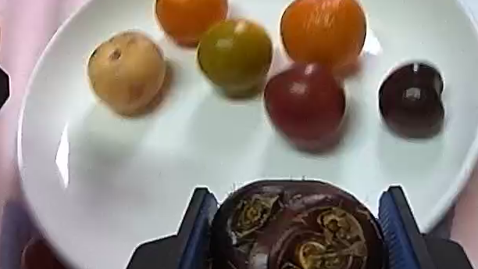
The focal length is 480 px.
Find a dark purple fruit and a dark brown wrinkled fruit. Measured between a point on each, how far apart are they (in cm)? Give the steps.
Dark purple fruit: at (409, 99), depth ≈ 21.9 cm
Dark brown wrinkled fruit: at (297, 251), depth ≈ 10.0 cm
Offset across the image ≈ 5.8 cm
Depth offset = 21.9 - 10.0 = 11.9 cm
Straight-line distance = √(offset across the image² + depth offset²) = √(5.8² + 11.9²) = 13.2 cm
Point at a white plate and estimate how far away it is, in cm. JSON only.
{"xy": [105, 184], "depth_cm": 23.5}
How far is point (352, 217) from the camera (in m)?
0.106
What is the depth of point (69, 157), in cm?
24.4
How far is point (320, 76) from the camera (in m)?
0.218
